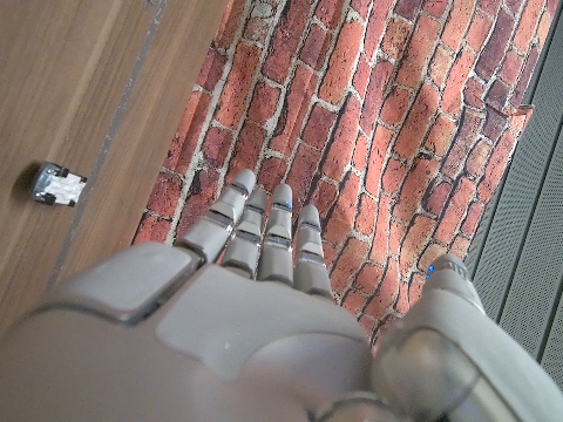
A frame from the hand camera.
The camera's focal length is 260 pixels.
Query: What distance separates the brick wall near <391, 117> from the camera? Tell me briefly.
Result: The depth of the brick wall near <391, 117> is 0.693 meters.
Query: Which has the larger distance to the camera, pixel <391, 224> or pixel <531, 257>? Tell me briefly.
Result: In this photo, of pixel <391, 224> and pixel <531, 257>, the more distant one is pixel <531, 257>.
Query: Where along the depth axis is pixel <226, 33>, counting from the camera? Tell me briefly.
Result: Pixel <226, 33> is at a depth of 0.615 meters.
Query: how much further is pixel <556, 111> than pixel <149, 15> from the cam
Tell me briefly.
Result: From the camera, pixel <556, 111> is more distant than pixel <149, 15> by 0.917 meters.
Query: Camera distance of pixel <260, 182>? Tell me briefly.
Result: The camera sees pixel <260, 182> at a depth of 0.643 meters.
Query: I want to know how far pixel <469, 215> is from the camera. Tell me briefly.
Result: From the viewpoint of this photo, pixel <469, 215> is 0.712 meters away.
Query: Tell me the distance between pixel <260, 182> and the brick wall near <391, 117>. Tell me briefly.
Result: Straight-line distance, pixel <260, 182> to the brick wall near <391, 117>: 0.389 meters.
